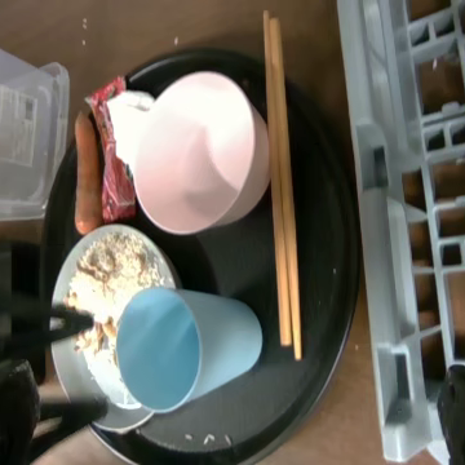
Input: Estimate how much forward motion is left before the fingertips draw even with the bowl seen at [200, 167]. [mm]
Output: Around 280 millimetres forward.
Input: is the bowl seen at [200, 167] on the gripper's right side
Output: No
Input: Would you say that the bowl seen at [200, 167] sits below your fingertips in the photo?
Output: No.
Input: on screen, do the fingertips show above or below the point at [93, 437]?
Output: In the picture, the fingertips are above the point at [93, 437].
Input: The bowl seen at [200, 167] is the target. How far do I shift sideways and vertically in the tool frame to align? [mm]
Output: The gripper should go 29 millimetres left and 29 millimetres down.
